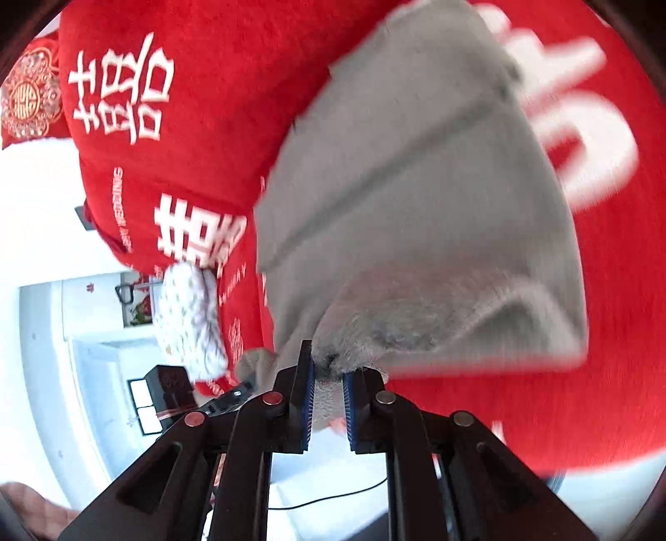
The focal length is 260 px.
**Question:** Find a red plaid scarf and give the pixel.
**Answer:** I can't see the red plaid scarf here.

**Question:** What depth would a depth sensor at the camera report for the red cloth at (187,146)? (Unit: centimeters) Answer in a sentence.
**Answer:** The red cloth at (187,146) sits 39.5 cm from the camera.

